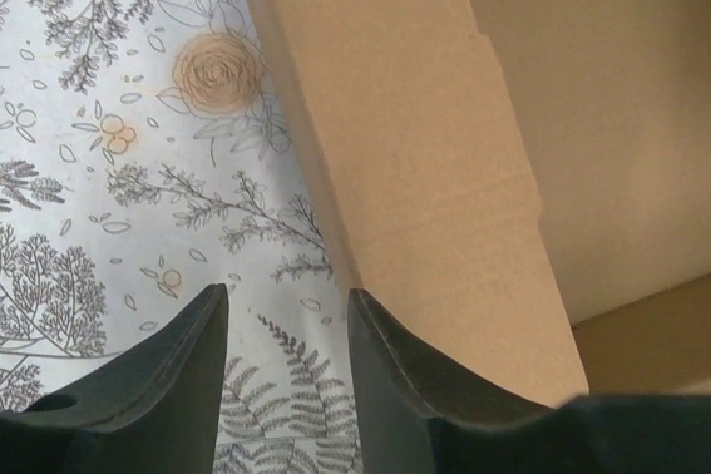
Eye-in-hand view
> After a vertical flip (top swapped with bottom), which half of the image would the part of the paper box seen at 552,89 be in, left or right?
right
> Which side of centre, right or left, is the only one the part of the paper box seen at 552,89 is absent from?
left
